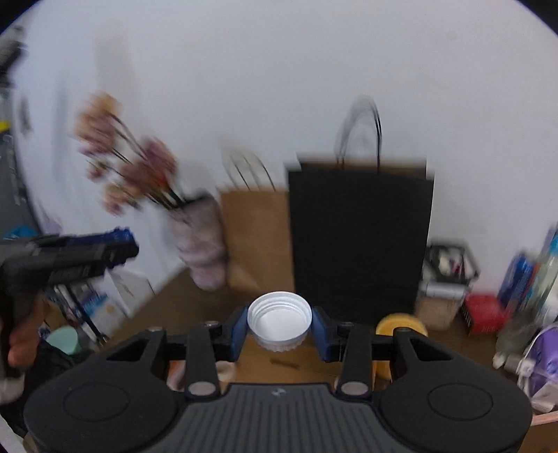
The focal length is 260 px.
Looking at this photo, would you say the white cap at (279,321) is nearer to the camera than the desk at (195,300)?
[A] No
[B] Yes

[B] Yes

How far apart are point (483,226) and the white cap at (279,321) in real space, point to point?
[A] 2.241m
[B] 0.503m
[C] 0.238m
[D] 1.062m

[B] 0.503m

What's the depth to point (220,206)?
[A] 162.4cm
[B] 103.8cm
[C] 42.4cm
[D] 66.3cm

[D] 66.3cm

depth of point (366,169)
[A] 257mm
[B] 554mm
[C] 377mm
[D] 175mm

[C] 377mm

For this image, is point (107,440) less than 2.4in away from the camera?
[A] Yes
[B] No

[A] Yes

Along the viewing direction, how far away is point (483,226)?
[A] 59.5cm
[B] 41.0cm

[B] 41.0cm

